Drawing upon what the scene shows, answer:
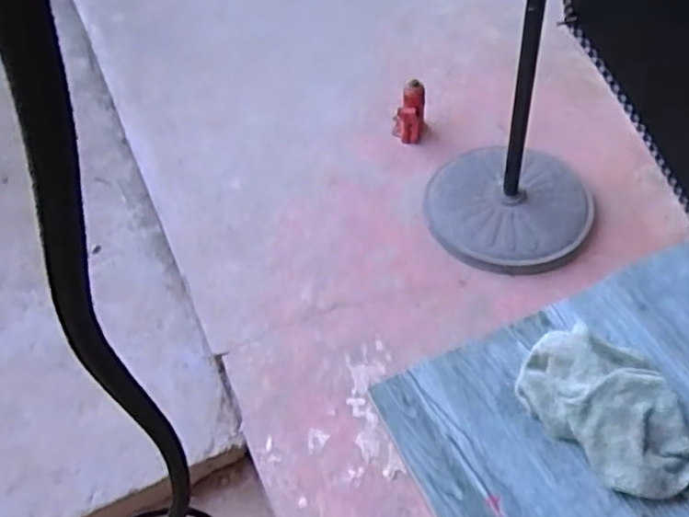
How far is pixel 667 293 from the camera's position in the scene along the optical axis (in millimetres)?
846

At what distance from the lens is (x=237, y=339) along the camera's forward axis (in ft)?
4.652

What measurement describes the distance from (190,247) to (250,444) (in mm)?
499

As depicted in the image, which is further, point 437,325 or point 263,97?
point 263,97

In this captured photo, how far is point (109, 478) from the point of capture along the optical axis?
130.5 cm

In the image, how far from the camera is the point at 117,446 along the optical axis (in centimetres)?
132.0

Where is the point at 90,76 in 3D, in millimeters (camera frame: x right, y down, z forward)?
(-723, -517, 1920)

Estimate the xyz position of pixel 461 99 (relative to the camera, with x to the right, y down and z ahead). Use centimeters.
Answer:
(31.6, -42.9, 183.0)

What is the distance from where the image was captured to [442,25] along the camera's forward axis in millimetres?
2156

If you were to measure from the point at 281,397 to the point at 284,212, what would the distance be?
488mm

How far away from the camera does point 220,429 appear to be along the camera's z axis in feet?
4.426

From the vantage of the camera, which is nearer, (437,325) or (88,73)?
(437,325)

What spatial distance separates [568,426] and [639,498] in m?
0.095

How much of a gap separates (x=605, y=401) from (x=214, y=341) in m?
0.907

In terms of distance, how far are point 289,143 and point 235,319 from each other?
1.808 ft

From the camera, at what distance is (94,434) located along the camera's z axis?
53.38 inches

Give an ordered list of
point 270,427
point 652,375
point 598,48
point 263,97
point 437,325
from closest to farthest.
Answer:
point 598,48, point 652,375, point 270,427, point 437,325, point 263,97

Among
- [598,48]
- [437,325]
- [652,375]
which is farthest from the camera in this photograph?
[437,325]

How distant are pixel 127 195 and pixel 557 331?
47.61 inches

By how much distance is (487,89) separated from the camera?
1.822 m

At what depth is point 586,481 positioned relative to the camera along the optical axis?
0.704 meters

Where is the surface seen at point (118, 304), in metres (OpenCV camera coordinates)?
(-0.497, 0.100, 1.482)
